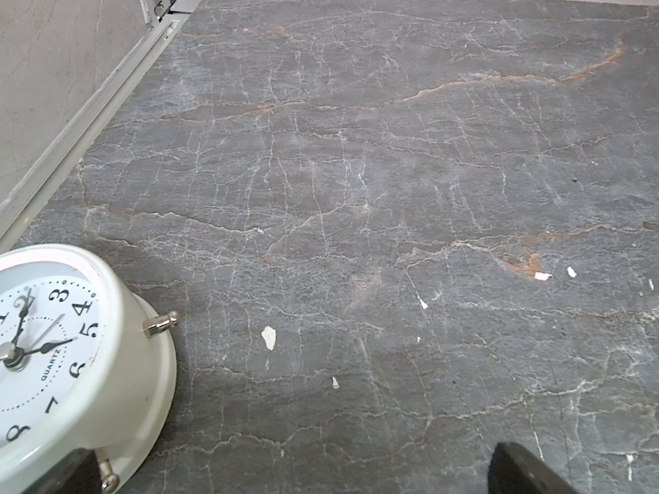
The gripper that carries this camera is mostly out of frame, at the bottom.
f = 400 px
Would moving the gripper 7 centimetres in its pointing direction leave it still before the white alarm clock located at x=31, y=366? No
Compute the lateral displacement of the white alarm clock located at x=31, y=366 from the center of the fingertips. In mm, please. 88 millimetres left
